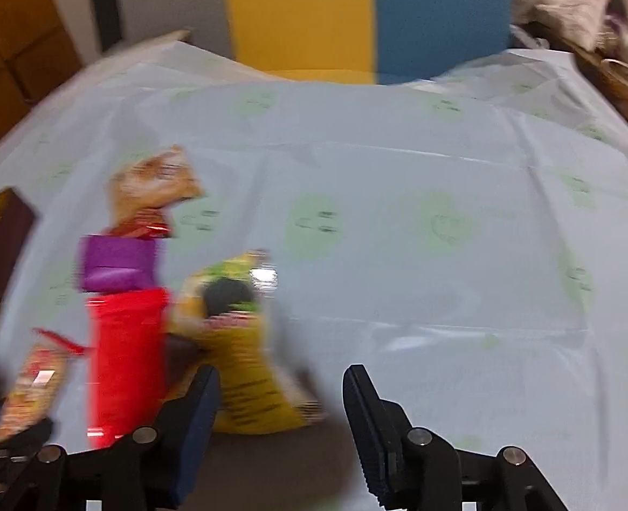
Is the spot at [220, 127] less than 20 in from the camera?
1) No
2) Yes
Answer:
2) Yes
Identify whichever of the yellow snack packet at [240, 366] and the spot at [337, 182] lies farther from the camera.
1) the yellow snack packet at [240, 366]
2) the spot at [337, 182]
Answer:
2) the spot at [337, 182]
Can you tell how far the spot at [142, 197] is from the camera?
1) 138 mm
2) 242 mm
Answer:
2) 242 mm
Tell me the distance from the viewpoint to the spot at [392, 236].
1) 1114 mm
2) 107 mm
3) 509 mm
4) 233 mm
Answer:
4) 233 mm
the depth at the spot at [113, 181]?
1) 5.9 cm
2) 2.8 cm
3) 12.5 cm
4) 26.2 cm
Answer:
4) 26.2 cm
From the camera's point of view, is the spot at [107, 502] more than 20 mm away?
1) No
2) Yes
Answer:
2) Yes
